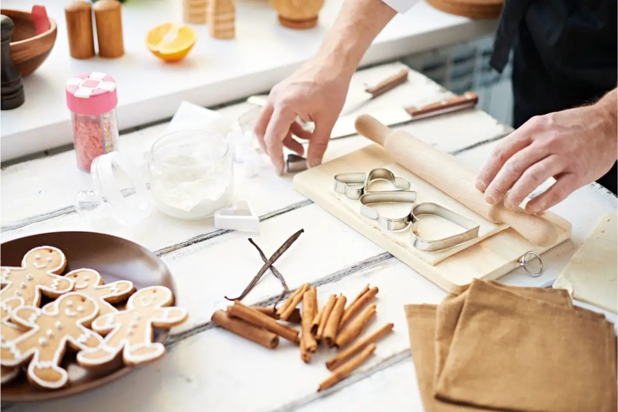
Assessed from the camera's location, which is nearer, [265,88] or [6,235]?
[6,235]

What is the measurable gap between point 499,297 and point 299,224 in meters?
0.37

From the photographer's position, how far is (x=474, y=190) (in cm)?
112

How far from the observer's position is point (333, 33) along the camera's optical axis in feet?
4.38

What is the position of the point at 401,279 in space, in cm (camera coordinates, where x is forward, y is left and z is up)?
(104, -14, -11)

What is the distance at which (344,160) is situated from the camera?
128cm

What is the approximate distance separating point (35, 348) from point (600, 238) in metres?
0.87

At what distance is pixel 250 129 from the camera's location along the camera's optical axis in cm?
140

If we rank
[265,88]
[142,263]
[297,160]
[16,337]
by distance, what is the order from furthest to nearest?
[265,88] → [297,160] → [142,263] → [16,337]

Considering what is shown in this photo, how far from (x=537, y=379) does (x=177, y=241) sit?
589 mm

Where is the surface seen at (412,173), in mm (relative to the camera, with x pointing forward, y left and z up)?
(1239, -191, 59)

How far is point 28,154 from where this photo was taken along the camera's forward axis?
1.32m

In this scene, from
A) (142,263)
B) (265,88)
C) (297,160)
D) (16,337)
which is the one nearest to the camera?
(16,337)

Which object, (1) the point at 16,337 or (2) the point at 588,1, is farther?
(2) the point at 588,1

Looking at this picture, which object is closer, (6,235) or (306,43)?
(6,235)

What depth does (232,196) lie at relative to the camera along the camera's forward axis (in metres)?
1.21

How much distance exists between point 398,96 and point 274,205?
20.0 inches

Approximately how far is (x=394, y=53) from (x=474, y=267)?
0.85 meters

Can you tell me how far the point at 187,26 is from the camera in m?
1.66

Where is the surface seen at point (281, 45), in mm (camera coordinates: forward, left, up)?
(1661, 67, 398)

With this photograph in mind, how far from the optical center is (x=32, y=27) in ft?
4.73

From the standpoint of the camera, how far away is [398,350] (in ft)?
2.99

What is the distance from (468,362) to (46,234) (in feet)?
2.05
